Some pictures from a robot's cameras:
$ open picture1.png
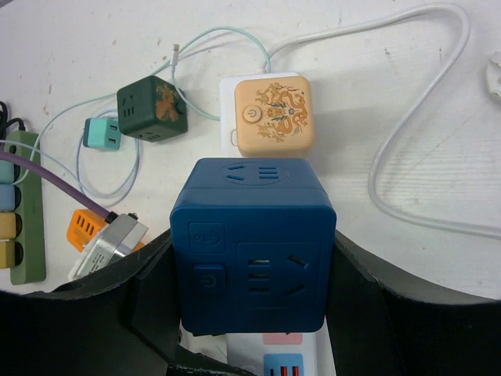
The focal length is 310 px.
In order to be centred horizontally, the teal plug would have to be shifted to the right.
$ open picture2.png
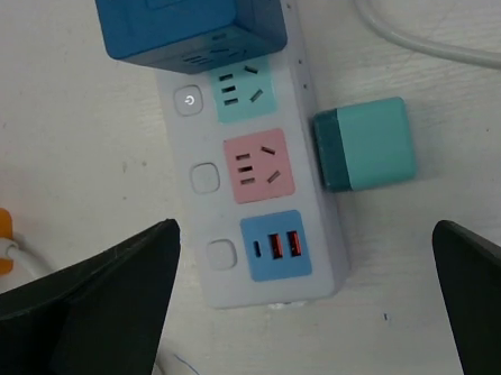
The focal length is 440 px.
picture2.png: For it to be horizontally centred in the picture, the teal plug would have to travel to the left.
